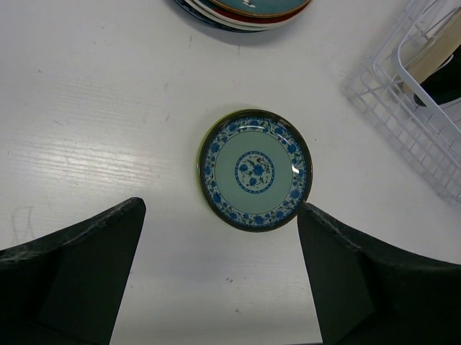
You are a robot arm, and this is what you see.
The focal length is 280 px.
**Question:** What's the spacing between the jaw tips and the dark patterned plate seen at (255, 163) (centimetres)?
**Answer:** 21.5 cm

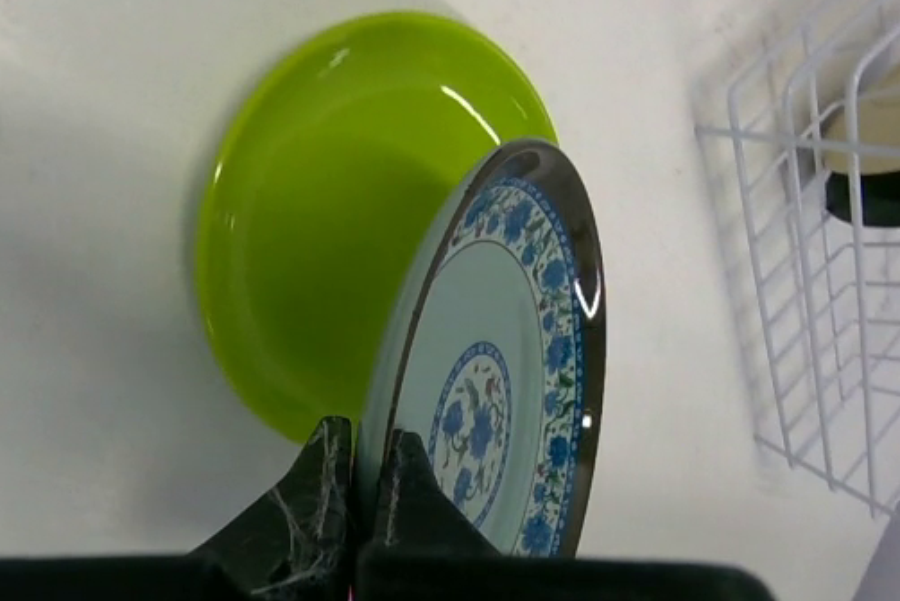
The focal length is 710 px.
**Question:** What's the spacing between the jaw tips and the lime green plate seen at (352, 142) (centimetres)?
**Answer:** 11.8 cm

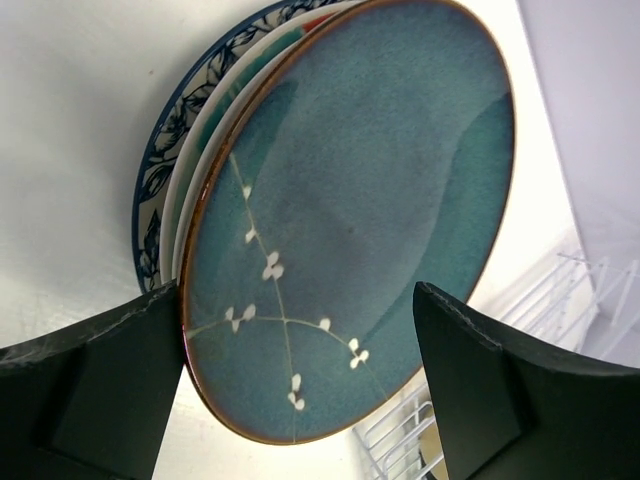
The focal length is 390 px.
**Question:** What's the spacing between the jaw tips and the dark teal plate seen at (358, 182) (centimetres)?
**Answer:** 6.5 cm

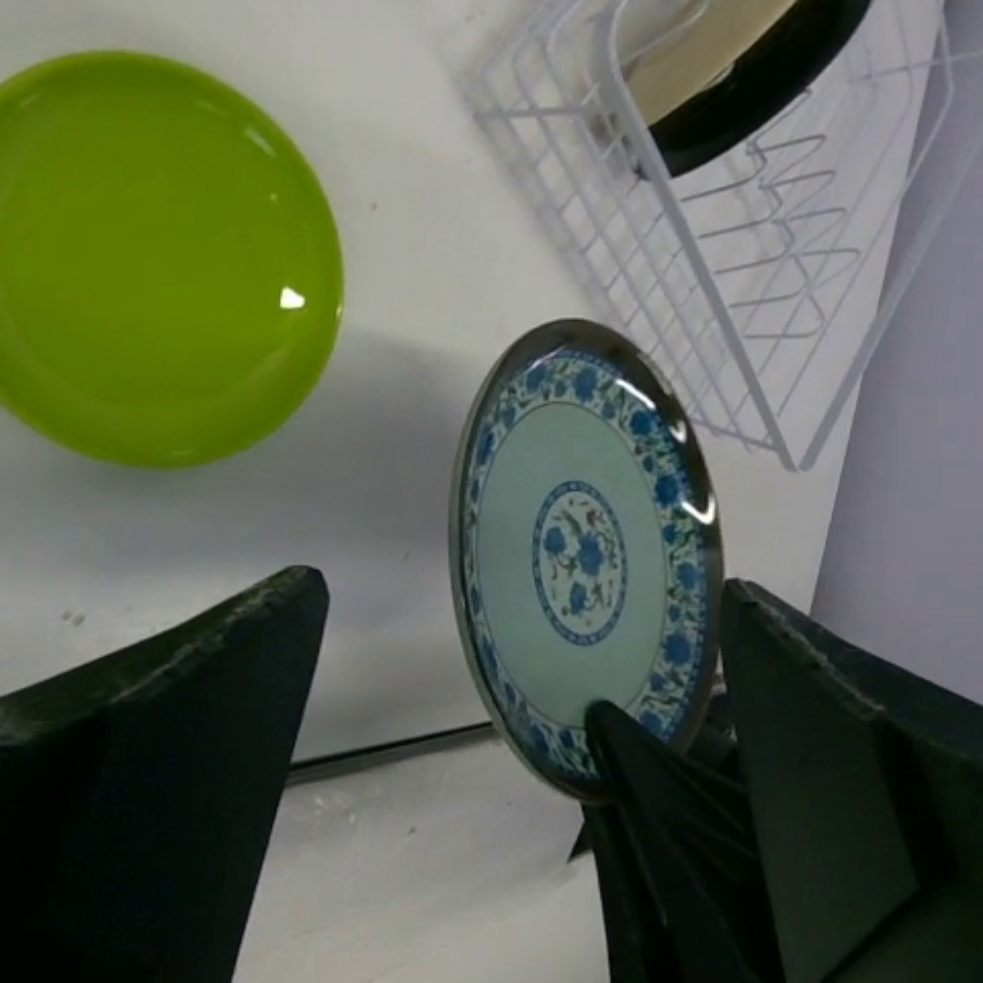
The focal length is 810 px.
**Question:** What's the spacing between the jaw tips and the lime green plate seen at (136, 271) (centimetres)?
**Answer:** 23.8 cm

